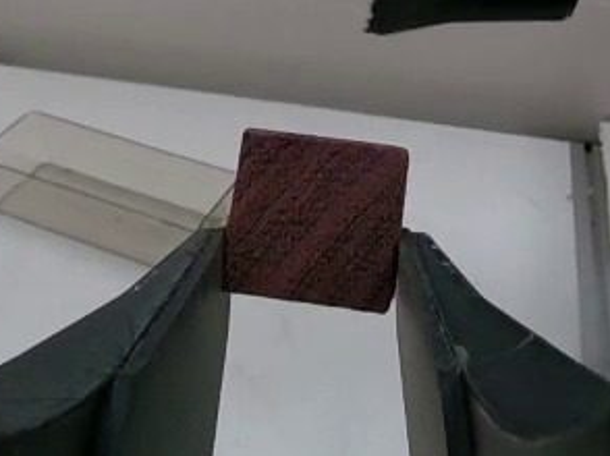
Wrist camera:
Find the true width of the dark reddish-brown block. (in millimetres) No need to be exact. Answer in a sentence.
The span of the dark reddish-brown block from edge to edge is 30mm.

please estimate depth for the dark reddish-brown block
(in millimetres) No need to be exact. Answer in a sentence.
The dark reddish-brown block lies at roughly 143mm from the camera.

